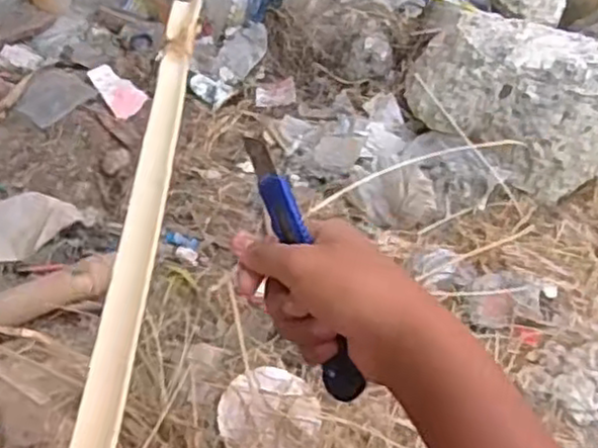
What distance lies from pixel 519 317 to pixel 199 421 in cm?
45.4

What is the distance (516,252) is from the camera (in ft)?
3.45

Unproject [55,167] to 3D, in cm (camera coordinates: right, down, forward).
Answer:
(-40.6, -9.6, 116.7)

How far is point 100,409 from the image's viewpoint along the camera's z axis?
0.35 m

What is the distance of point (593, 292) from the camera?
1.04 meters

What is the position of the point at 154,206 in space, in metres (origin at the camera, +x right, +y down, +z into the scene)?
(-0.086, -0.011, 0.419)

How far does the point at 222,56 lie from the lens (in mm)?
1358

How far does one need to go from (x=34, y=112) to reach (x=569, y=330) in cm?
93.7

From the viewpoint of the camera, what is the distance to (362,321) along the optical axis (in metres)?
0.38

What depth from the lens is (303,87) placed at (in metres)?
1.29

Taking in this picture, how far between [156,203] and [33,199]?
732 millimetres

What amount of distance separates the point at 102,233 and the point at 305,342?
0.66 meters

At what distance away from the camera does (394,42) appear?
1258mm

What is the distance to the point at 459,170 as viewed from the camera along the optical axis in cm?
110.7

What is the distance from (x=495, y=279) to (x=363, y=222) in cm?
21.5

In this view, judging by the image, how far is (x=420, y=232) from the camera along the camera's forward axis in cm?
107.7

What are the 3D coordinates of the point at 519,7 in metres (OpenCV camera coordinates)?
(0.412, -0.407, 1.323)

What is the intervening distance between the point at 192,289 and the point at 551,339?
19.41 inches
